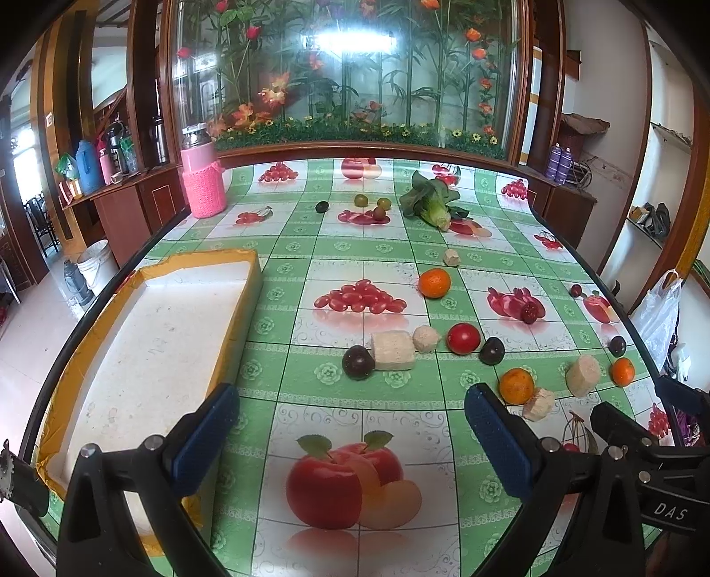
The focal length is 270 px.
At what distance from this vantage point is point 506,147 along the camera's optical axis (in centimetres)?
110.9

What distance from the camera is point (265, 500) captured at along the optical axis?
0.143 meters

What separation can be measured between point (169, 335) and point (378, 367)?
21.9 centimetres

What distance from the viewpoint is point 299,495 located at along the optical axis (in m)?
0.149

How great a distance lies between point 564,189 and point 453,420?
152.4 cm

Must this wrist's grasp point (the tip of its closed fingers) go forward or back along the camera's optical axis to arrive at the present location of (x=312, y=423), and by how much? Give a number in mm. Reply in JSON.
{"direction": "forward", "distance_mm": 59}

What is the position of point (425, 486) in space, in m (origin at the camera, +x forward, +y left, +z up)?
(0.154, -0.052, -0.125)

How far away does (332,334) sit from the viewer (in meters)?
0.256

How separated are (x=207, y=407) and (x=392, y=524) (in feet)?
0.465

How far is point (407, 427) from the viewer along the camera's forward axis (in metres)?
0.190

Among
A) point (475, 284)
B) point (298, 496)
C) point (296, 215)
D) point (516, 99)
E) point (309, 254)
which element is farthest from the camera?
point (516, 99)

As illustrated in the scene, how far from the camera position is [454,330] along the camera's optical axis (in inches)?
9.25

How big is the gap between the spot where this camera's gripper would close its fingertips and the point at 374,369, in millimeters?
103

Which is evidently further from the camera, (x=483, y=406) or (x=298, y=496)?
(x=298, y=496)

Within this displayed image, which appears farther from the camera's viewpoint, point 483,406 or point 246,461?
point 246,461

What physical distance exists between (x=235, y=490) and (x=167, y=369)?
0.443 feet

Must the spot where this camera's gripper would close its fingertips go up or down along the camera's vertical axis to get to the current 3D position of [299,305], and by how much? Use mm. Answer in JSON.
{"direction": "up", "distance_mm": 36}

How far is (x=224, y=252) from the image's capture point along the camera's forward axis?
283mm

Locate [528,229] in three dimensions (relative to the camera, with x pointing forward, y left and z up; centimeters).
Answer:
(47.3, -37.6, 16.2)

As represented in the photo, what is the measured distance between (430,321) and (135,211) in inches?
61.98

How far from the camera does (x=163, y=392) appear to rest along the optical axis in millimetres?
195

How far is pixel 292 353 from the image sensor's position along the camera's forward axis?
0.240m

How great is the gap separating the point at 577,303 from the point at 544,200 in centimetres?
121.3

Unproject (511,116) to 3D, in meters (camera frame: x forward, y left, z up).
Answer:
(0.992, -0.853, 1.002)

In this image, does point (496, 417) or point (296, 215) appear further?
point (296, 215)

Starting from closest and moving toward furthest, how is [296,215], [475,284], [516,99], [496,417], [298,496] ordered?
1. [496,417]
2. [298,496]
3. [475,284]
4. [296,215]
5. [516,99]

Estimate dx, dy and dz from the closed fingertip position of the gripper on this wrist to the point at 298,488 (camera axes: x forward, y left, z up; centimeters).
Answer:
(2.2, 3.5, -8.8)
